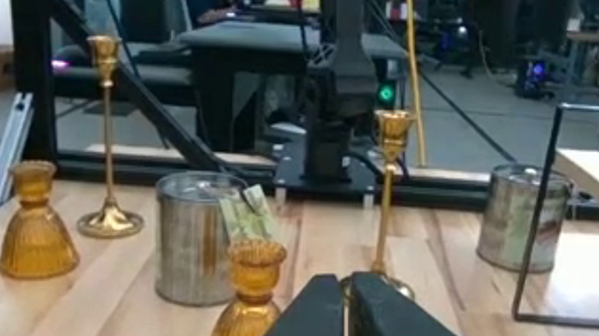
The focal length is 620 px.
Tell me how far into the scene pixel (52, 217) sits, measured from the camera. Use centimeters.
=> It's roughly 53.9 cm from the lens.
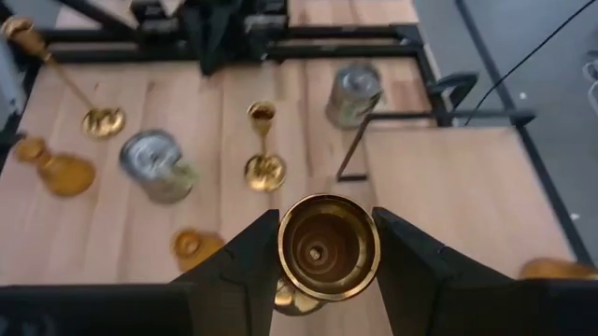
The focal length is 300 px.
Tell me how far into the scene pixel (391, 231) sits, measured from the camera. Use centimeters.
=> It's roughly 8.5 cm from the lens.
